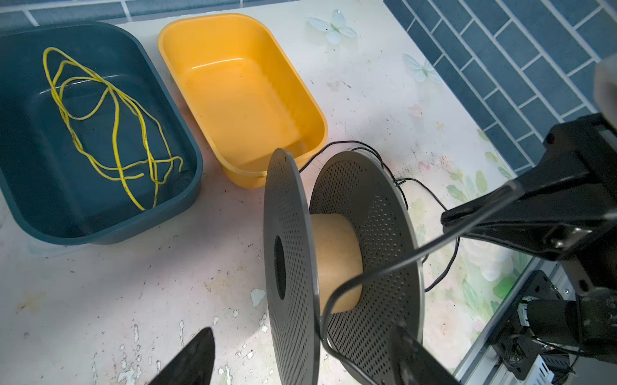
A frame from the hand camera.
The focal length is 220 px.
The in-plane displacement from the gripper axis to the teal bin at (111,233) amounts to 7.0 in left and 0.8 in down.
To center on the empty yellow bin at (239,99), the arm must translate left.
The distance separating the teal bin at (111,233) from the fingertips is 8.3 in.
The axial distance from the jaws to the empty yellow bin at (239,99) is 13.4 in.
